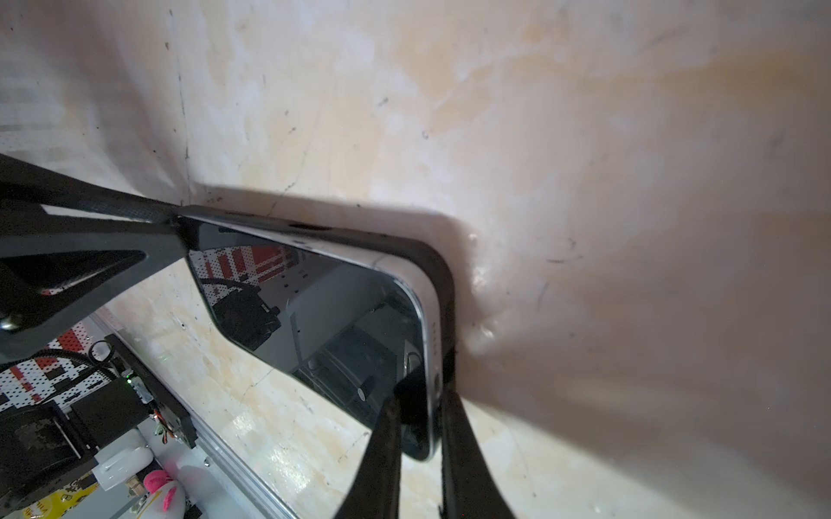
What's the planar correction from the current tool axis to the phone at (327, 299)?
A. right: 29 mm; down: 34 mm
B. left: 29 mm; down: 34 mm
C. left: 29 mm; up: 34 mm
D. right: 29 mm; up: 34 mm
C. left: 29 mm; up: 34 mm
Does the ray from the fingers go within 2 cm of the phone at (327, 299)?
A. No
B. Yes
A. No
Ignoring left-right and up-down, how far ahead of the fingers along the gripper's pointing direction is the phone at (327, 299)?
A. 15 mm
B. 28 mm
A. 15 mm
